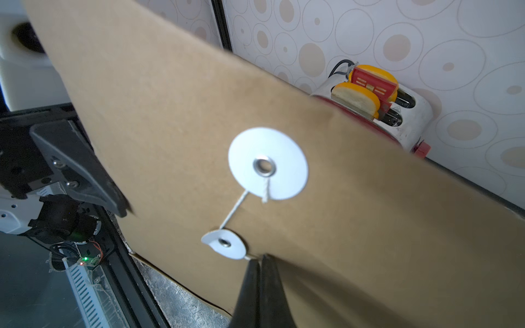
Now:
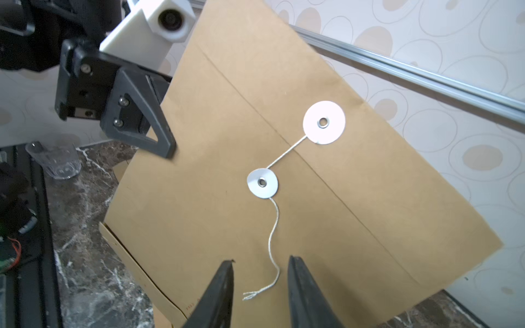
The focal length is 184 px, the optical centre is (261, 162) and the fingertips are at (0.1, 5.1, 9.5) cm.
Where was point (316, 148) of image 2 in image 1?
[272, 204]
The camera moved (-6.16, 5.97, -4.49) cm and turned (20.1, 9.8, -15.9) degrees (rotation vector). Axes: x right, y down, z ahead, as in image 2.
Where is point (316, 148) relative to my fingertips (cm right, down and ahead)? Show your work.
Same point in image 1: (272, 204)
Lens distortion: small
Without the rotation = (272, 204) rotated by (-20.1, -9.8, 15.9) degrees = (216, 278)
Parallax in y = 278 - 148 = 130 px
Pixels from centre = 278 - 162 = 116 px
Depth = (focal length * move down - pixels from centre * move ahead) / parallax = (184 * 5.97 - 116 * (-4.49)) / 130 = (1098.48 - (-520.84)) / 130 = 1619.32 / 130 = 12.5 cm
Right of the camera = (x - centre x) * depth / focal length = (316 - 261) * 12.5 / 184 = 3.7 cm
Down from the camera = (y - centre y) * depth / focal length = (148 - 162) * 12.5 / 184 = -1.0 cm
Offset = (right, down, depth) - fingertips = (3.7, -1.0, 12.5) - (0.1, 5.1, 9.5) = (3.6, -6.1, 3.0) cm
Would closing now pinch that exact spot? no
